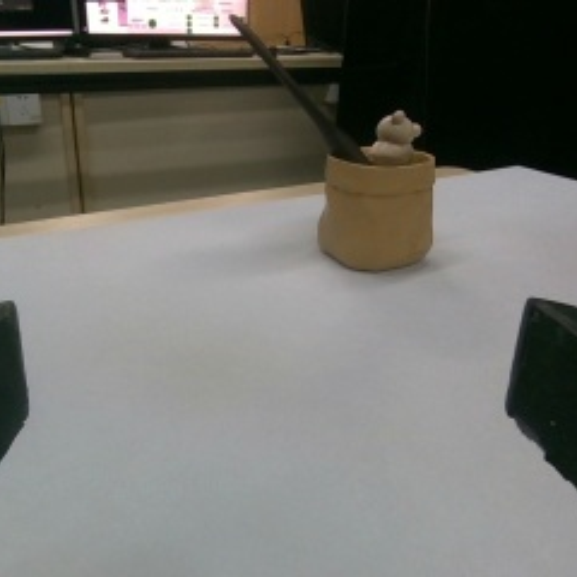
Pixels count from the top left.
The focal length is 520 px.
Prompt: Determine the physical width of the tan pouch-shaped holder. A rough figure will do. Tell me briefly.
Response: Just about 8 cm.

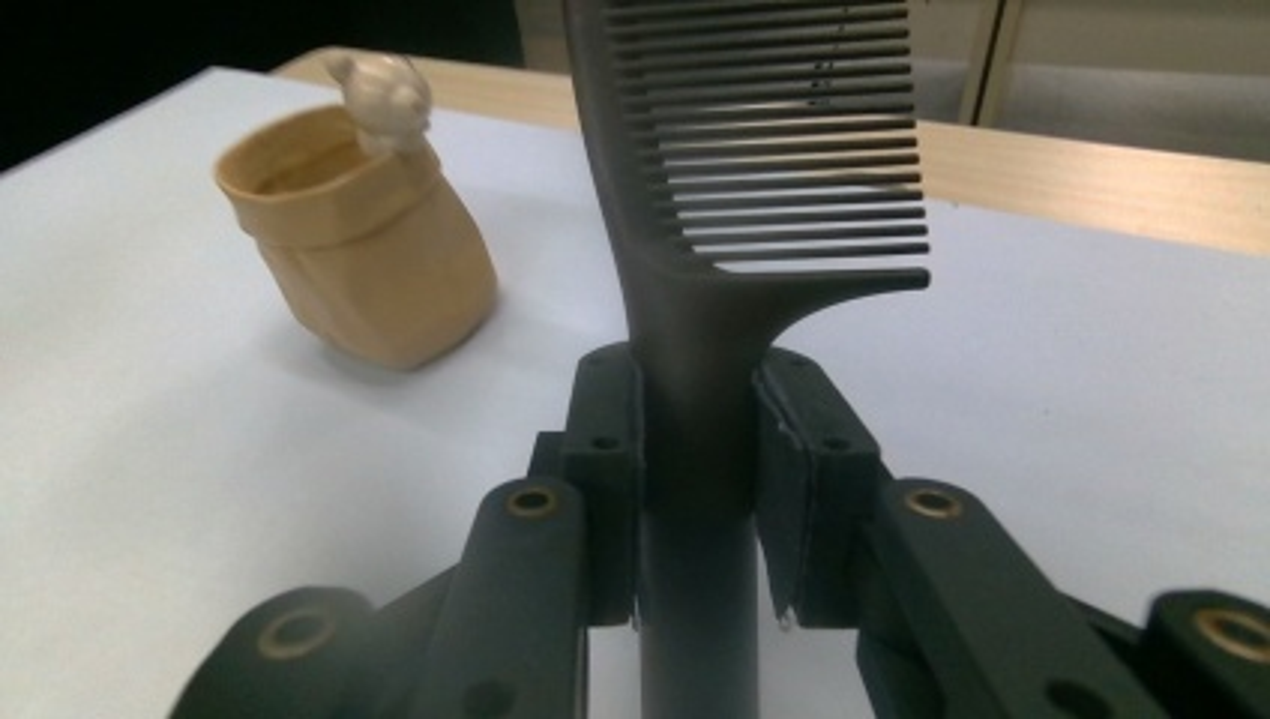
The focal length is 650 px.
Prompt: Determine the physical width of the tan bag-shaped cup. A rough figure will do. Tell me briefly.
Response: Just about 7 cm.

